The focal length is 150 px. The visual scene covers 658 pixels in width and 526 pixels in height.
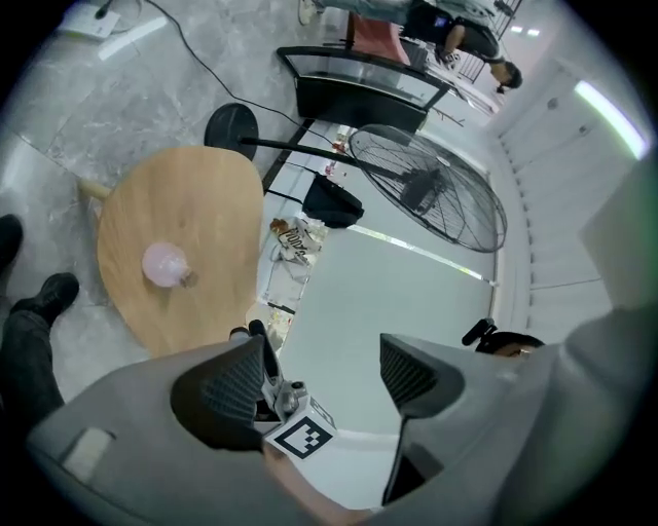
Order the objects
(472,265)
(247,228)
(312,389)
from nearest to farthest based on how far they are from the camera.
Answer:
(247,228) → (312,389) → (472,265)

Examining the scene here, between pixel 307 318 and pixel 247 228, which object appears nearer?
pixel 247 228

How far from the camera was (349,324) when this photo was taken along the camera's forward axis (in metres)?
1.19

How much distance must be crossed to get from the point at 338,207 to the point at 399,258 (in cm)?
70.9

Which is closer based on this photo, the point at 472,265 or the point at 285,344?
the point at 285,344

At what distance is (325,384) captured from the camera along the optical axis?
107.2 centimetres

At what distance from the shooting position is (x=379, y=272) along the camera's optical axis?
130.0 centimetres

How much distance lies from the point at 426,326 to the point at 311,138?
211.9 cm

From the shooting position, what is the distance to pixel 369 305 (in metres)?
1.23

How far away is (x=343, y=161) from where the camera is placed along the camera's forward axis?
0.68 meters

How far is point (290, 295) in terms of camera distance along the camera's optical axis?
3.697 feet

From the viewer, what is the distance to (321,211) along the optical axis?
3.960 feet

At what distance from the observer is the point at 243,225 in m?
0.47

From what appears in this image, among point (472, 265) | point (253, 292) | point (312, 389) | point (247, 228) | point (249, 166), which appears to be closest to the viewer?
point (249, 166)

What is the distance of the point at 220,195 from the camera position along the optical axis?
32.4 cm

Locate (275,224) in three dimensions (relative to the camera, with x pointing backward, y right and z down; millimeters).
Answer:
(-950, -342, -225)

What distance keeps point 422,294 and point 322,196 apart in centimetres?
123.0

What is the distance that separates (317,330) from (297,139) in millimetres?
1818

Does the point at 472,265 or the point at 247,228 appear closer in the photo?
the point at 247,228

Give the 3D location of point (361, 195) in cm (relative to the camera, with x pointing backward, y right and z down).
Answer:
(-146.1, 32.8, -63.8)

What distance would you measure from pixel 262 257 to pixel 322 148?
1.16m

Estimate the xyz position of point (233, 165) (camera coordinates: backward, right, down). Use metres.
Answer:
(-0.325, -0.241, -0.240)

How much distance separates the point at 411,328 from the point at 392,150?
1324mm
